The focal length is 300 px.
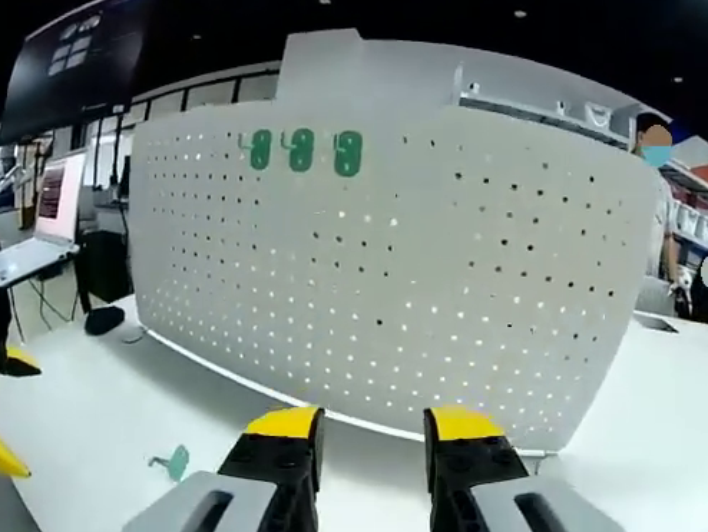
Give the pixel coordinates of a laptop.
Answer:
(36, 237)

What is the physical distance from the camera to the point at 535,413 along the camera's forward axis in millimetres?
272

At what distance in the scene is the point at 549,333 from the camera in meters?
0.250

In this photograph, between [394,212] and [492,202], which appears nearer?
[492,202]

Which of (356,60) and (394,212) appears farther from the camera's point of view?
(356,60)

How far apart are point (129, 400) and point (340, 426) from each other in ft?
0.959

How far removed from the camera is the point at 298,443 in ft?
0.246

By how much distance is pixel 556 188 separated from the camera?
22.0 centimetres

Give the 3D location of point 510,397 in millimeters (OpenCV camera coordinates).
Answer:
(170, 145, 277)

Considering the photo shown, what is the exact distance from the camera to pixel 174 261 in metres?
0.387

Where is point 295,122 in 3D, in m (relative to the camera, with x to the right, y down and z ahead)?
(-0.061, -0.147, 0.283)

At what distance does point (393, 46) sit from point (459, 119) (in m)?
2.961

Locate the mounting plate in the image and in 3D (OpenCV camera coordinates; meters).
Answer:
[439, 273], at (0.079, 0.007, 0.274)

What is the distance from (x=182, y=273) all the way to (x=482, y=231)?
386mm

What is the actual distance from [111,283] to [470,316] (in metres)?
2.673

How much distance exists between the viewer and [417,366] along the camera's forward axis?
0.993 feet

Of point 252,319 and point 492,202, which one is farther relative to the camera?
point 252,319

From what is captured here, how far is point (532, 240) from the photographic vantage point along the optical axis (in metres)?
0.239

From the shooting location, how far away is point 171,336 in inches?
17.04
